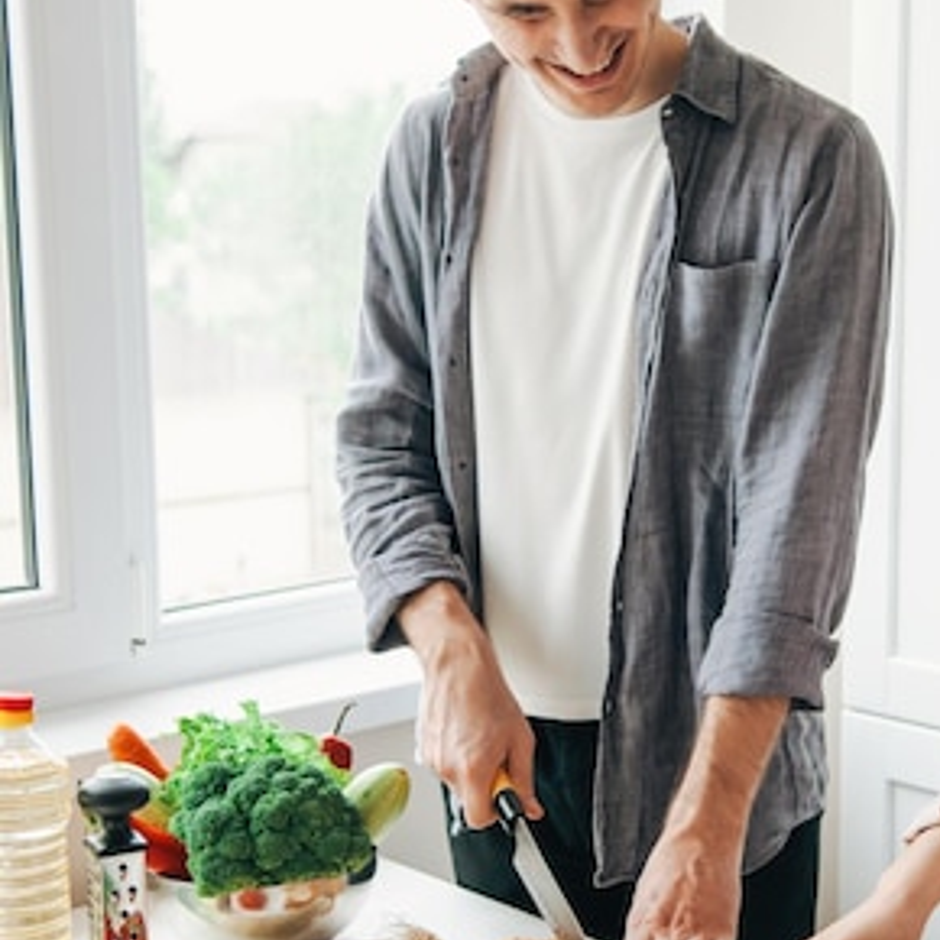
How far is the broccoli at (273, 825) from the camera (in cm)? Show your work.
Endpoints: (175, 830), (367, 831)
Real size ≈ 17.0 cm
Apparent size = √((367 − 175)² + (831 − 830)²) = 192 px
Focal length ≈ 2000 px
Distance = focal length × real size ÷ apparent size = 2000 × 17.0 ÷ 192 = 177.1 cm
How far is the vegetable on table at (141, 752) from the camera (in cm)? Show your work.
Endpoints: (106, 747), (169, 771)
Real size ≈ 6.6 cm
Apparent size = √((169 − 106)² + (771 − 747)²) = 67 px
Distance = focal length × real size ÷ apparent size = 2000 × 6.6 ÷ 67 = 197.0 cm
